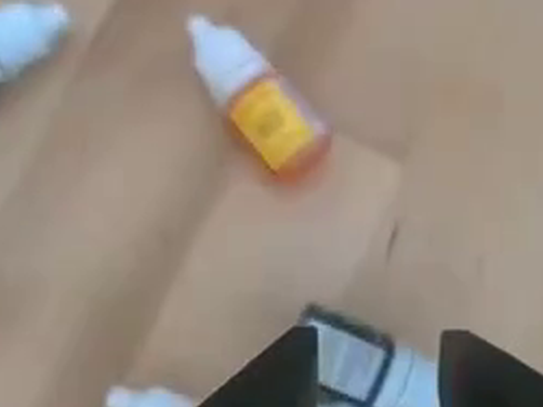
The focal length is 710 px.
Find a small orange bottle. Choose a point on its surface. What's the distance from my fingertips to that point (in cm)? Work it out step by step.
Where the fingertips would meet: pixel (393, 353), depth ≈ 10.9 cm
Small orange bottle: pixel (275, 122), depth ≈ 17.3 cm
Forward = object depth − fingertip depth = 17.3 − 10.9 = 6.4 cm
Right of the fingertips ≈ -2.3 cm
Down from the fingertips ≈ -4.6 cm
Straight-line distance = √(forward² + right² + down²) = √(6.4² + (-2.3)² + (-4.6)²) = 8.2 cm
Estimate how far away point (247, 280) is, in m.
0.186
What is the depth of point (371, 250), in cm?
18.9
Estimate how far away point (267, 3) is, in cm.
19.7
